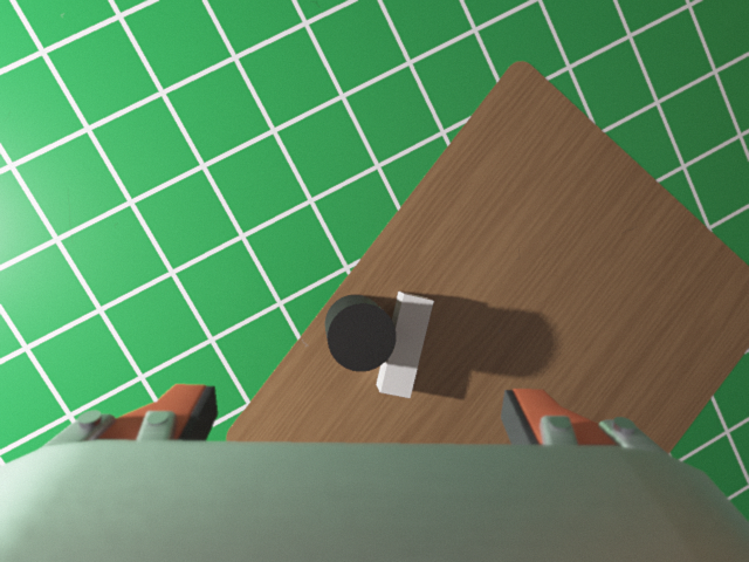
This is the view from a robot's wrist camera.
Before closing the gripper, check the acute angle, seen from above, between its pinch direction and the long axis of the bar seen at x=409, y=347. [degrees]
78

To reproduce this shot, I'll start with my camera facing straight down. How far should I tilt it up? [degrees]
9

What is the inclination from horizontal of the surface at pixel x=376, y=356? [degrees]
0

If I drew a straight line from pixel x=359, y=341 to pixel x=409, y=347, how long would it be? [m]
0.05

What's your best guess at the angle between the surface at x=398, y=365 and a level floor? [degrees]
0

